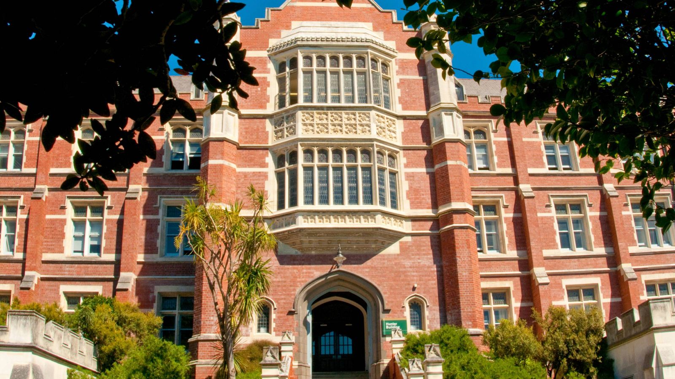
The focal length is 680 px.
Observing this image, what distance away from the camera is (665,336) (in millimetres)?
18891

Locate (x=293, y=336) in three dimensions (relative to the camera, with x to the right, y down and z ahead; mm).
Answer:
(-1375, 4643, 21453)

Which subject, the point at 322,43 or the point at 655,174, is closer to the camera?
the point at 655,174

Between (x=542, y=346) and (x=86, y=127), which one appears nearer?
(x=542, y=346)

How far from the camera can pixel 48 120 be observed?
17.4 feet

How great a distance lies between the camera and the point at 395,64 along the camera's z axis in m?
25.8

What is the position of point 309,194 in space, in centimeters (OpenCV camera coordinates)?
(-94, 18, 2288)

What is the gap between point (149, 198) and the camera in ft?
82.8

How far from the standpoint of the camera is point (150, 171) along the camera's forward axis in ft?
84.2

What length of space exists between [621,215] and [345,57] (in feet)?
40.2

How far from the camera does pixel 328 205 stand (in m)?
22.6

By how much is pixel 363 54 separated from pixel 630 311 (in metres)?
12.5

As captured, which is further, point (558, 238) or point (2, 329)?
point (558, 238)

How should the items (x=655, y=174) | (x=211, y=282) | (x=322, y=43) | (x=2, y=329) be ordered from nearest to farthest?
1. (x=655, y=174)
2. (x=2, y=329)
3. (x=211, y=282)
4. (x=322, y=43)

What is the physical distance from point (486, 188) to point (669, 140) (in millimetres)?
17166

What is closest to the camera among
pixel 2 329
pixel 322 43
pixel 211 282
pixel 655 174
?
pixel 655 174

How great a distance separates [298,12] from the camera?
2642cm

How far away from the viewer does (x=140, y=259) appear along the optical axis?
79.6 feet

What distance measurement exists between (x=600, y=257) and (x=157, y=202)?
54.9ft

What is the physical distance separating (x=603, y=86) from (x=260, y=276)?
10341 mm

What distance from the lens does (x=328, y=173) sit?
23125mm

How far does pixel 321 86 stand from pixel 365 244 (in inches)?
237

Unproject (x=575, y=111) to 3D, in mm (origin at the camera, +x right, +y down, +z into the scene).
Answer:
(3236, -1060, 9273)
